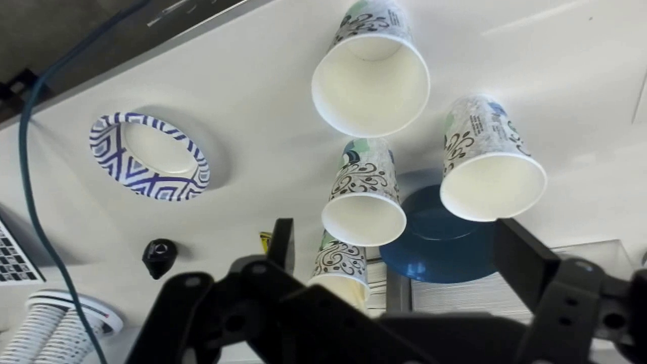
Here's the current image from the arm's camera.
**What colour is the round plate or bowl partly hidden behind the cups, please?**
Dark blue

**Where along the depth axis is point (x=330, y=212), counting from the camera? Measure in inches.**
15.9 in

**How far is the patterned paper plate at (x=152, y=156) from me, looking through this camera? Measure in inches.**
21.2 in

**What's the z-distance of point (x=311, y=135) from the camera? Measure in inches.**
18.8 in

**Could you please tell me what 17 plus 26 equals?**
43

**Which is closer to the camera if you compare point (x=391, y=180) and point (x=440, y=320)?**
point (x=440, y=320)

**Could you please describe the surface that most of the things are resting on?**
They are resting on a smooth, white, tabletop-like surface.

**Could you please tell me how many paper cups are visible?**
Four

